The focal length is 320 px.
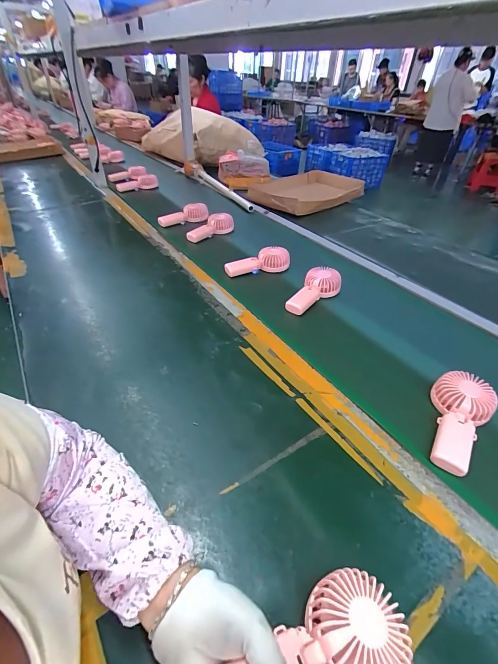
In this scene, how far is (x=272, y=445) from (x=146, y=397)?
21.8 centimetres

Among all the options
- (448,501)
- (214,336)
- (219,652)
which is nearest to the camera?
(219,652)

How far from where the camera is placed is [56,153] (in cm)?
170.0

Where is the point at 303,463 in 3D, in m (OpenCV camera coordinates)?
(0.076, 0.183, 0.437)

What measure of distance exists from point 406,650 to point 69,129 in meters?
2.765

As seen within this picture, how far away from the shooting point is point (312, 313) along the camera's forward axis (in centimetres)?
74.9

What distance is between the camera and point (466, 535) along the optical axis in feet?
1.234

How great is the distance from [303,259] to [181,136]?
107.7 cm

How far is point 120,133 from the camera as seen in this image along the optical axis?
2.129 meters

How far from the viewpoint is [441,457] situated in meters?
0.440

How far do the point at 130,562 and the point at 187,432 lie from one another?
19.8 centimetres

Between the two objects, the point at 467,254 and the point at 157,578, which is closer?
the point at 157,578

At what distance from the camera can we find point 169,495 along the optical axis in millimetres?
398

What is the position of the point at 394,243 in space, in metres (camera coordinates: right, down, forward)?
(0.486, -0.297, 1.054)

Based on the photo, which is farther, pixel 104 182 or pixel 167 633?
pixel 104 182

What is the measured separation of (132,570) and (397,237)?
3.745ft

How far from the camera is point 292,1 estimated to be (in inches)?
14.47

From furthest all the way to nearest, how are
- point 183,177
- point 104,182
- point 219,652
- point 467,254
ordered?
point 183,177 > point 104,182 > point 467,254 > point 219,652

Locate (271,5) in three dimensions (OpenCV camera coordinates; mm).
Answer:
(28, -408, 394)

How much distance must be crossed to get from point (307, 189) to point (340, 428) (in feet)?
4.084

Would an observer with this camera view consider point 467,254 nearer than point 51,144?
Yes

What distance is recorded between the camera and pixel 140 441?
454 millimetres

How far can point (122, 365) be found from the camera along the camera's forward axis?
1.903ft
